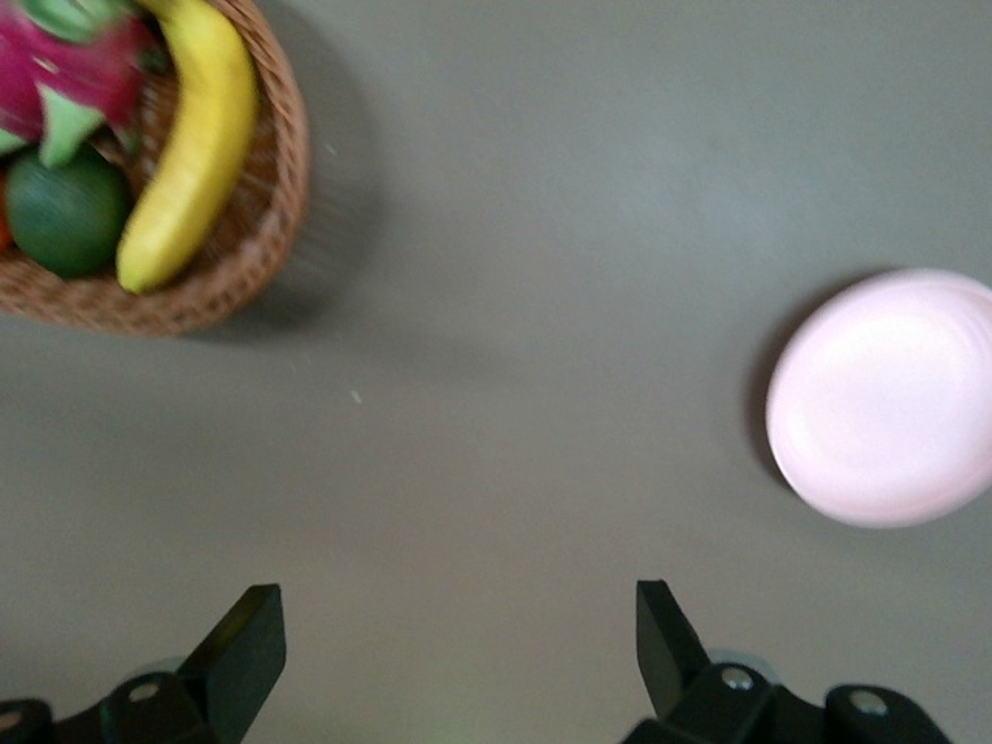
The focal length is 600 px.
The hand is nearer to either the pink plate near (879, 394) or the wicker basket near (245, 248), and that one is the wicker basket.
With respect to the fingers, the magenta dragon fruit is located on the left.
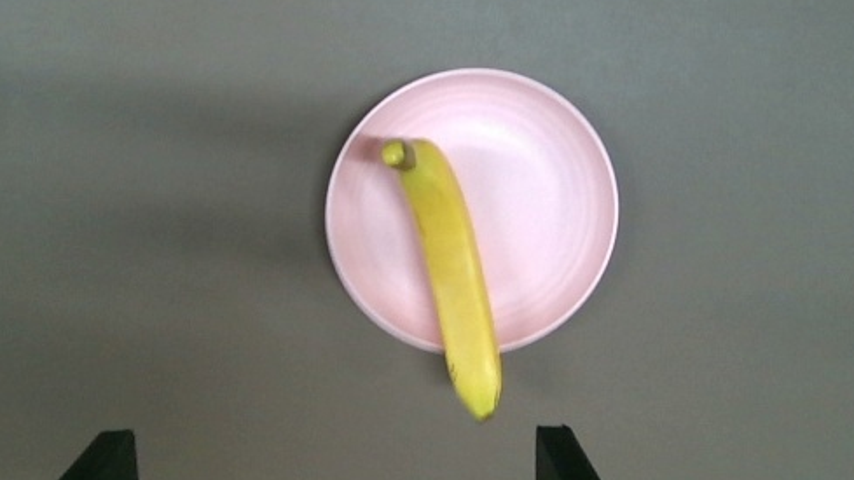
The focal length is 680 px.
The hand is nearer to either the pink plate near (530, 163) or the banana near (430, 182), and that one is the banana.
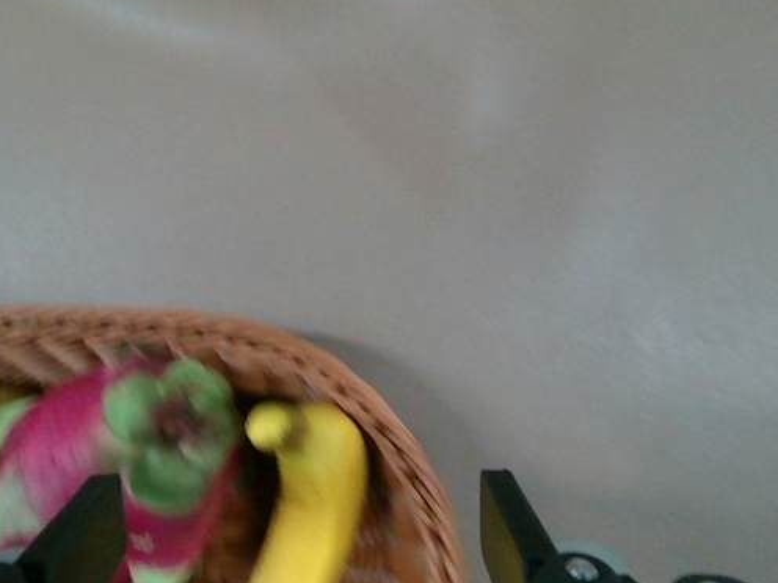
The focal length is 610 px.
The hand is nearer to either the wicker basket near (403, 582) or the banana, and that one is the banana.
